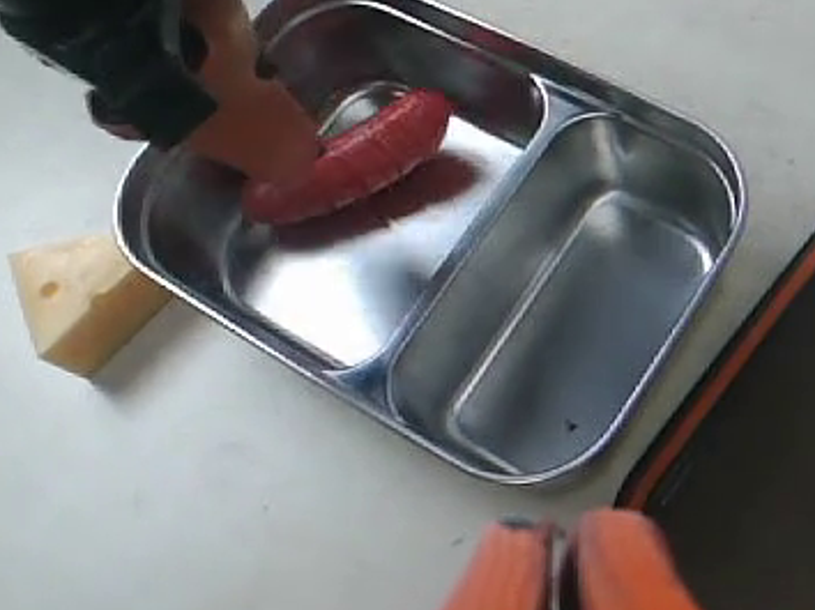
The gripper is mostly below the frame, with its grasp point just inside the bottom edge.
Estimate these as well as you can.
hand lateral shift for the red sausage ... 6.7 cm left
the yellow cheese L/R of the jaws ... Left
